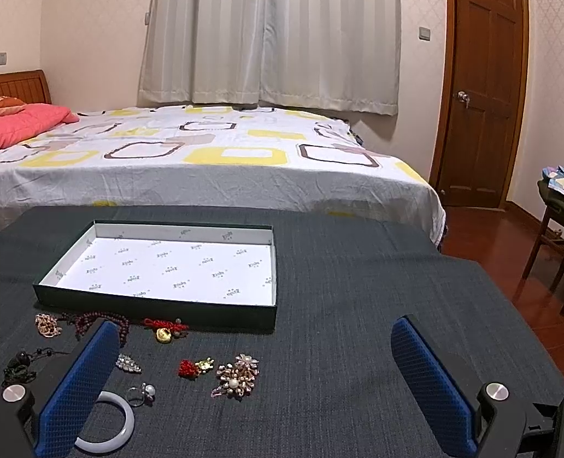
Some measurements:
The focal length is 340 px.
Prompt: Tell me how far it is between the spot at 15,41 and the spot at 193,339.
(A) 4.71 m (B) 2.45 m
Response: B

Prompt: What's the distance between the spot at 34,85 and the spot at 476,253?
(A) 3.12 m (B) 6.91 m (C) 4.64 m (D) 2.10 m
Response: A

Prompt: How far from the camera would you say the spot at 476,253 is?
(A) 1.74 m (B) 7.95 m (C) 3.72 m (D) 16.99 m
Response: A

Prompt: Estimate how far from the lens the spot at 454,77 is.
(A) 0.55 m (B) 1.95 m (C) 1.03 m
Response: B

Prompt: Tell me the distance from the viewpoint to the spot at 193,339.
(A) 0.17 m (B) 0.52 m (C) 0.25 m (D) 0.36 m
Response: D

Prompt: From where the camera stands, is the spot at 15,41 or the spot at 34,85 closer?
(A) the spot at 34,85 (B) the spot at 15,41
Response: B

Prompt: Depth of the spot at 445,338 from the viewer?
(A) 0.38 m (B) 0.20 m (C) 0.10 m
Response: A

